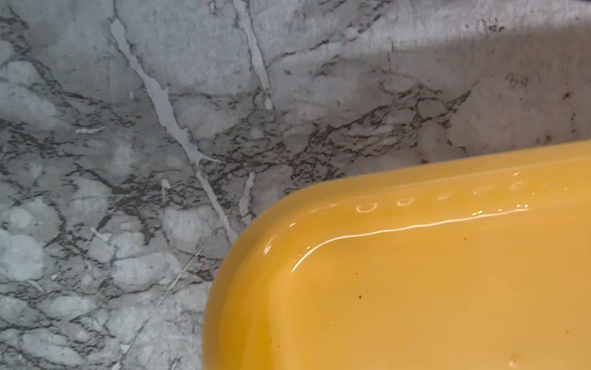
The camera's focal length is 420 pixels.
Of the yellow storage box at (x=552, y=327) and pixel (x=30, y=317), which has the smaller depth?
the yellow storage box at (x=552, y=327)
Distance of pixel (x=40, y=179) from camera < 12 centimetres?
nope
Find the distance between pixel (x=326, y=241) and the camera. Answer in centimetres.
~19 centimetres
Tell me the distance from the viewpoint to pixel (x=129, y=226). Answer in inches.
~8 inches
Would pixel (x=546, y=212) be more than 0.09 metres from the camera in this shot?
yep
